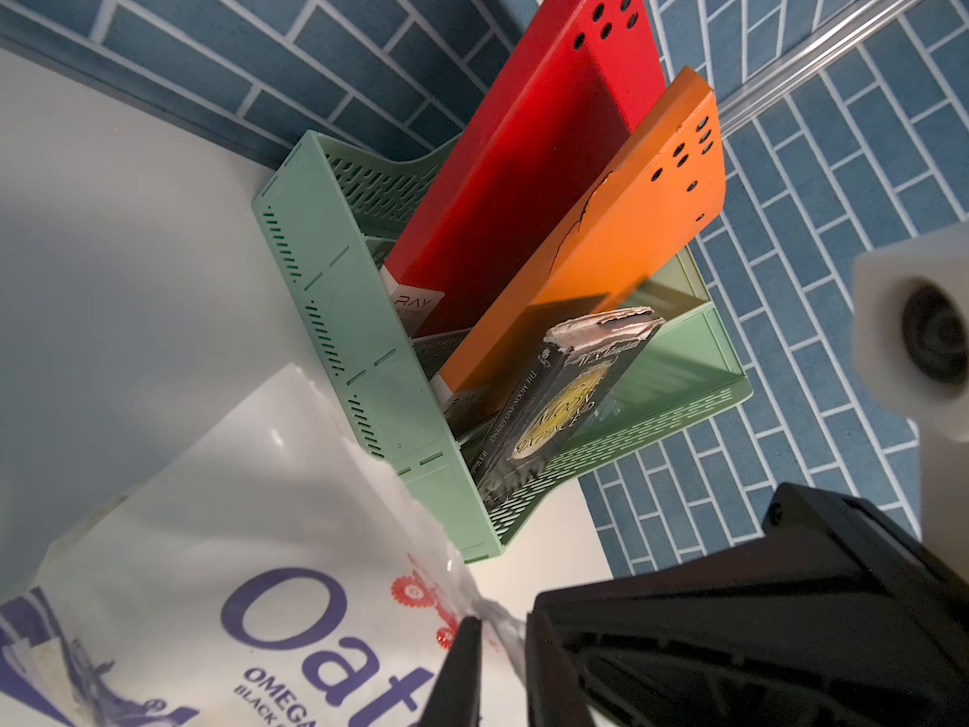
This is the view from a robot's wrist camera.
<question>Which direction, left or right, would the black book travel in this view if relocated farther from the gripper on the same side?
1: right
2: left</question>
<answer>1</answer>
<question>Panning which way, right or left, would bring the green rack located at 337,198 through the centre of the view before it exits?
1: left
2: right</question>
<answer>1</answer>
<question>If every pixel's y were replaced by height minus y, which side would the green rack located at 337,198 land on, right or left?
1: left
2: right</question>
<answer>1</answer>
<question>If the black book switched sides relative to the gripper, would it end up on the camera's left?
1: yes
2: no</question>
<answer>1</answer>
